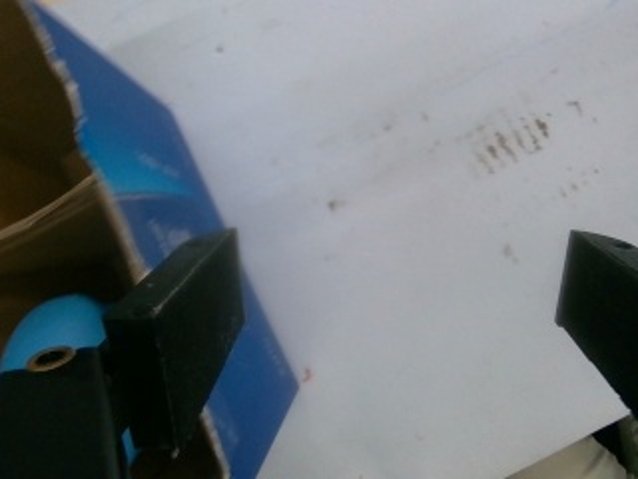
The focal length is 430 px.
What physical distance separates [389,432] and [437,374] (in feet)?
0.195

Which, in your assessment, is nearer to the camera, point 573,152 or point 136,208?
point 136,208

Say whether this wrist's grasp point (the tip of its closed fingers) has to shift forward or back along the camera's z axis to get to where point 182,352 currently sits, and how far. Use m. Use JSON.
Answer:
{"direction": "back", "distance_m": 0.033}

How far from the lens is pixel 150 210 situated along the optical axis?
0.731 feet

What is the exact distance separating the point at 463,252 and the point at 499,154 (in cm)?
8.4

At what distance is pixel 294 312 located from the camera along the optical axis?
34.7 cm

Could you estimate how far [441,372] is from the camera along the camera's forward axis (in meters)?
0.336

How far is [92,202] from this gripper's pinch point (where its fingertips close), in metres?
0.153

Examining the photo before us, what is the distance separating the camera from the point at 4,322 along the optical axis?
23.4 centimetres

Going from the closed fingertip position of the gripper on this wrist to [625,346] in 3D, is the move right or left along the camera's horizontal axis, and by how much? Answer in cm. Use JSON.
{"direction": "right", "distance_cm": 3.7}

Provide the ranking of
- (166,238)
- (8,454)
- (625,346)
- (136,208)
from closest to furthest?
(8,454), (625,346), (136,208), (166,238)

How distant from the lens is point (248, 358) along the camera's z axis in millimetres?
266

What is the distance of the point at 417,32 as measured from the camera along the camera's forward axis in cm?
34.3

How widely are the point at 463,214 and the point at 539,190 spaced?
0.211 feet

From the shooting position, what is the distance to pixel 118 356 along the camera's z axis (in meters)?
0.071

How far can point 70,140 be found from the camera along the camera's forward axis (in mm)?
343

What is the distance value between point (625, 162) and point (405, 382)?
0.250 m

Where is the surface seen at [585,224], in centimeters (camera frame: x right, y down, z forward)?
(21.4, -1.2, 32.8)

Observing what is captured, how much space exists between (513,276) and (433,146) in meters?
0.122

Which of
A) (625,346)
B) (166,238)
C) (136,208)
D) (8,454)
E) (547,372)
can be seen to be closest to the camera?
(8,454)

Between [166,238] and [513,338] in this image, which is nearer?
[166,238]

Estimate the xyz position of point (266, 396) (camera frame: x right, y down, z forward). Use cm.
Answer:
(-3.2, 9.5, 26.6)

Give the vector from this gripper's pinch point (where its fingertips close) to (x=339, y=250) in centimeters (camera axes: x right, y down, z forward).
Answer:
(-0.3, 0.2, 23.4)

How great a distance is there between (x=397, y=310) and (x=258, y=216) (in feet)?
0.440

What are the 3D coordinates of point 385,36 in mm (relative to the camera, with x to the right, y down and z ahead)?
(54, -164, 345)

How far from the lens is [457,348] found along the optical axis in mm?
335

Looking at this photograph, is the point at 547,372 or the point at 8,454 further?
the point at 547,372
